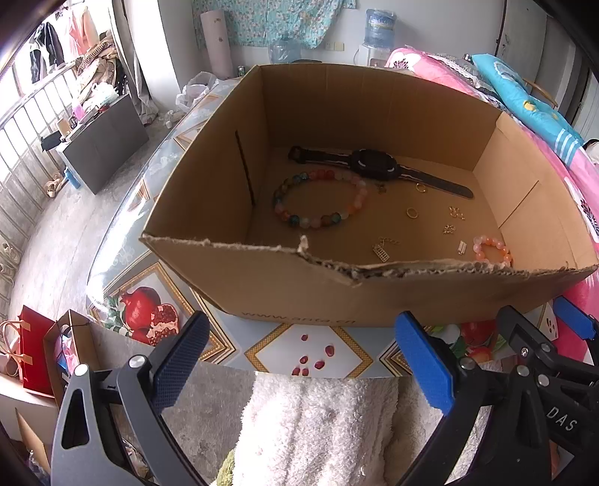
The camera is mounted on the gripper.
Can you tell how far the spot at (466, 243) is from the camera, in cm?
19.1
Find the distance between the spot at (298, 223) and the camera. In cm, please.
20.6
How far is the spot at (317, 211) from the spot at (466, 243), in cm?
15.9
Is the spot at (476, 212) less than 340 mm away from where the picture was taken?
yes
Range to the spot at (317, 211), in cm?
21.2
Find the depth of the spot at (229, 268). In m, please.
0.083
